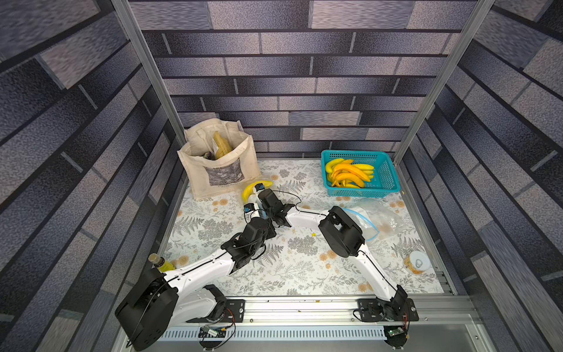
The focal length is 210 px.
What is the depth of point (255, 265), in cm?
86.3
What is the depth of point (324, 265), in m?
0.858
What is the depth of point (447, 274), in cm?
88.6
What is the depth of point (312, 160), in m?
1.250
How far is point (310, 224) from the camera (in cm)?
68.8
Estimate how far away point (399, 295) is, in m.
0.662
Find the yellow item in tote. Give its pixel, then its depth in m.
(224, 147), 0.956 m
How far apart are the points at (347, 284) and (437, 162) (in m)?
0.656
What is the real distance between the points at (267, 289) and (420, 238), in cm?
69.3
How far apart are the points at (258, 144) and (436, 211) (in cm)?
92.8
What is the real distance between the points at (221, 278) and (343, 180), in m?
0.687
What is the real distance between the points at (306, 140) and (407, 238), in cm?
68.3
